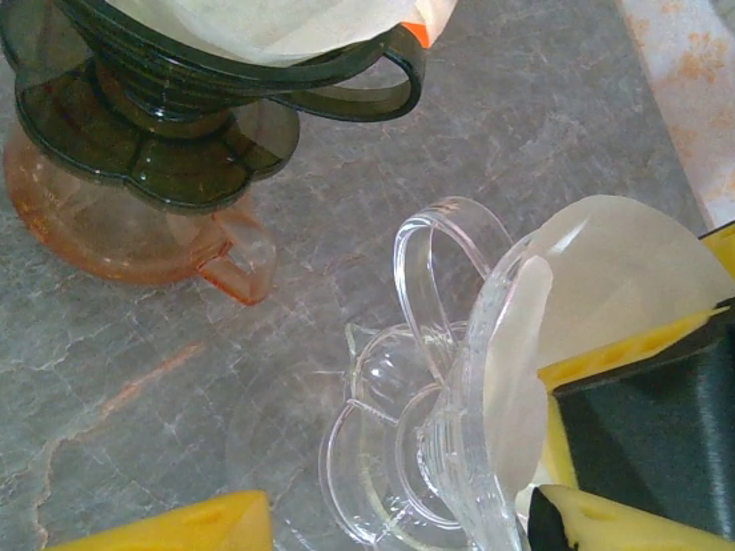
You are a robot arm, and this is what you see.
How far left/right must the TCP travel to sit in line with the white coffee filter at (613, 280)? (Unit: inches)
Measured sideways from the fingers, the position of the white coffee filter at (613, 280) is 2 in right.

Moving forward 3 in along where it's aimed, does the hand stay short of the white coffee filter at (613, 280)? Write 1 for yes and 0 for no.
0

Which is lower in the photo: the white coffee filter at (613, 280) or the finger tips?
The finger tips are lower in the photo.

